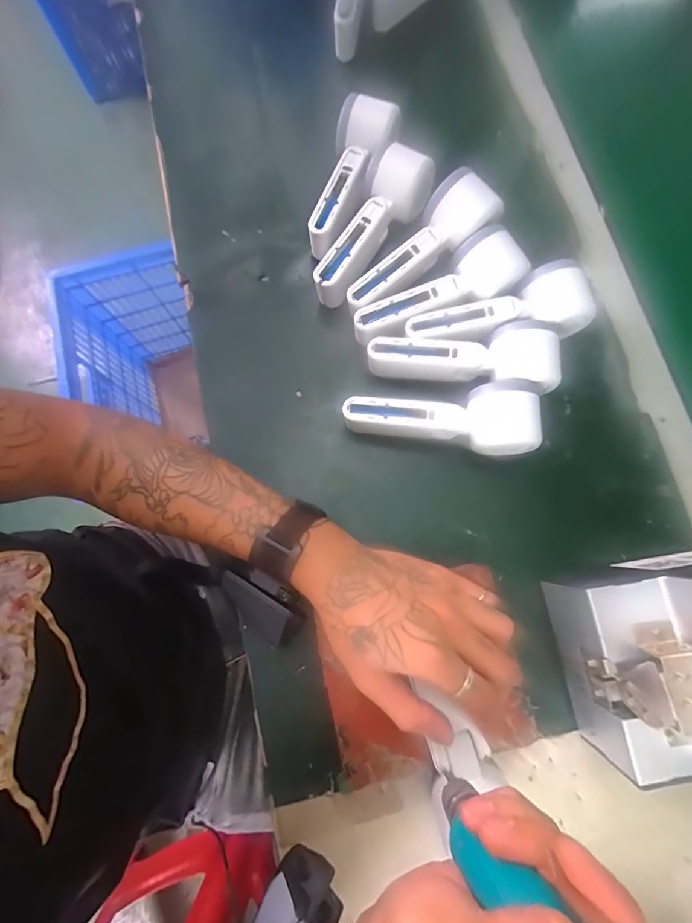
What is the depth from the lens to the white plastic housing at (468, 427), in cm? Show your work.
Edge pixels: (344, 419), (541, 419)
Physical size across the view ≈ 17.5 cm
Size in the image = 541 - 344 = 197 px
Focal length ≈ 410 px
Distance from the camera = focal length · physical size / size in the image = 410 · 17.5 / 197 = 36.4 cm
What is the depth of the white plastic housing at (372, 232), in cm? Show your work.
Edge pixels: (420, 153), (328, 308)
Physical size across the view ≈ 17.4 cm
Size in the image = √((420 - 328)² + (308 - 153)²) = 180 px
Distance from the camera = focal length · physical size / size in the image = 410 · 17.4 / 180 = 39.6 cm
